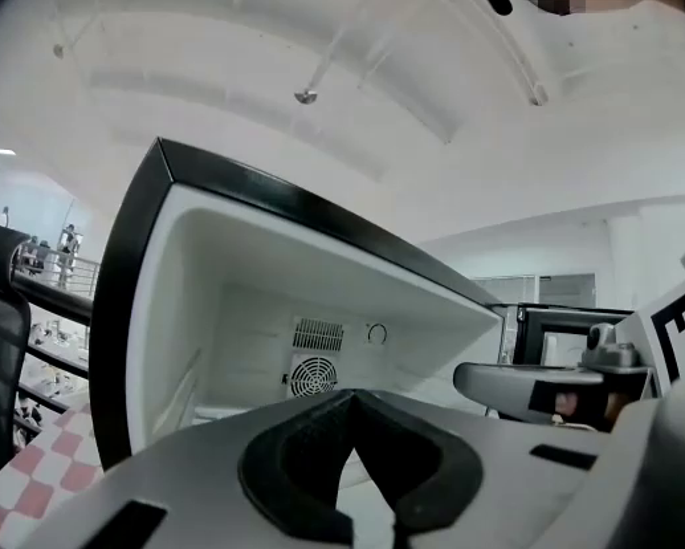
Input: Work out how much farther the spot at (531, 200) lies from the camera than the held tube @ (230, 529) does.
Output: No held tube in this image
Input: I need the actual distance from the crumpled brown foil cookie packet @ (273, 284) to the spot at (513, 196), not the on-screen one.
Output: Crumpled brown foil cookie packet not found
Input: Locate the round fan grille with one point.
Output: (316, 375)
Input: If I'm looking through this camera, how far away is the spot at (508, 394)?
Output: ~0.09 m
